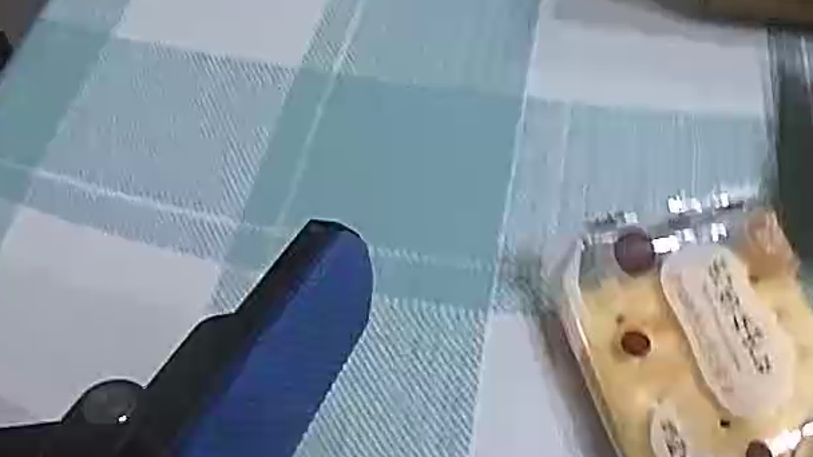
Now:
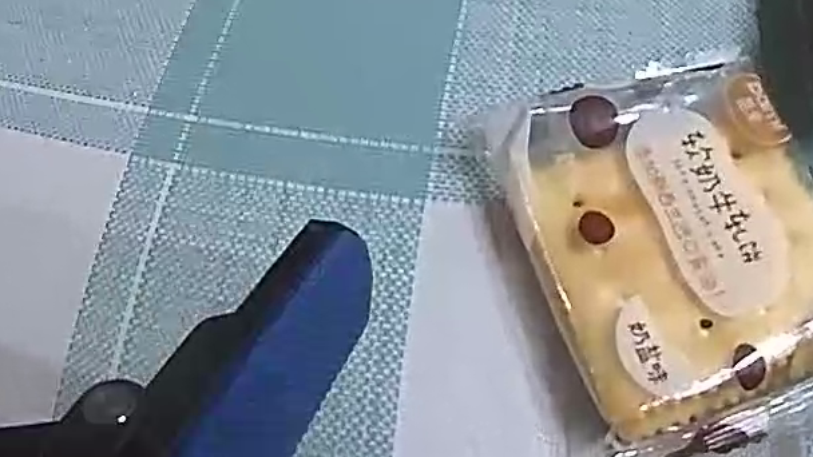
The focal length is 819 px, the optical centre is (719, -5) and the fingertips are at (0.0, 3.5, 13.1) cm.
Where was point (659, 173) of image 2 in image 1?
[689, 297]
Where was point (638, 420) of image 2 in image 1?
out of view
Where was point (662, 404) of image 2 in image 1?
out of view
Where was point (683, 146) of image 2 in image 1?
[710, 274]
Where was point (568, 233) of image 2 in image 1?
[612, 346]
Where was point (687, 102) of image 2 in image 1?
[714, 234]
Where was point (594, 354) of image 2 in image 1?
[632, 447]
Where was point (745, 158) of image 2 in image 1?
[761, 282]
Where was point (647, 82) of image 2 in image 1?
[679, 214]
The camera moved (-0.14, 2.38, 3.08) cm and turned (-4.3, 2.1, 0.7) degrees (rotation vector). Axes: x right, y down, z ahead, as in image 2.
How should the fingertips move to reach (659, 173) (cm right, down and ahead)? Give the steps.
Same point in image 1: (689, 297)
Lens distortion: too large to triangulate
Estimated depth ≈ 17.2 cm
Right of the camera = (x − centre x) × depth / focal length = (659 − 719) × 17.2 / 819 = -1.3 cm
Down from the camera = (y − centre y) × depth / focal length = (173 − (-5)) × 17.2 / 819 = 3.7 cm
Offset = (right, down, depth) − fingertips = (-1.3, 3.7, 17.2) − (0.0, 3.5, 13.1) = (-1.3, 0.2, 4.1) cm
Between the fingers? no
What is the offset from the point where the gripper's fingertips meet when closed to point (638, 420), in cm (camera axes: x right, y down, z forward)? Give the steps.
Same point in image 1: out of view, so can't triangulate
Estimated depth ≈ 13.7 cm
Right of the camera ≈ -1.5 cm
Down from the camera ≈ 7.9 cm
Offset = (right, down, depth) − fingertips = (-1.5, 7.9, 13.7) − (0.0, 3.5, 13.1) = (-1.5, 4.4, 0.6) cm
Between the fingers? no
